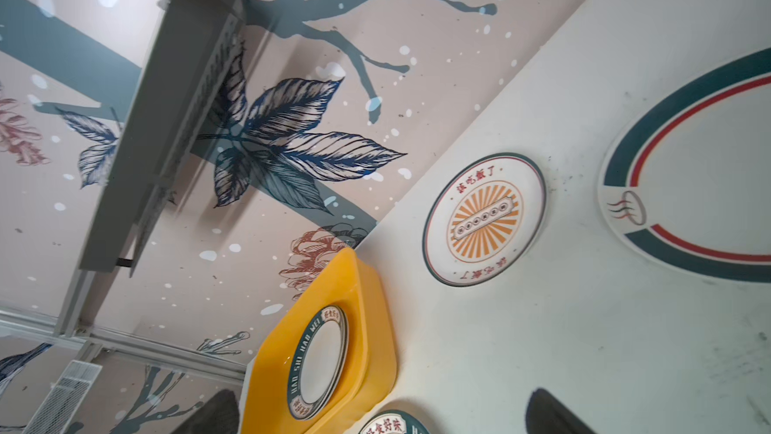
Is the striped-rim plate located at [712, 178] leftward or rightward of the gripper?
right
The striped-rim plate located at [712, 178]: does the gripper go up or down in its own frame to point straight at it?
up
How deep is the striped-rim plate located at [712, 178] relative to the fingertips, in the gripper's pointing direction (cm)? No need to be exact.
16 cm
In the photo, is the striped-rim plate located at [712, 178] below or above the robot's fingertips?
above
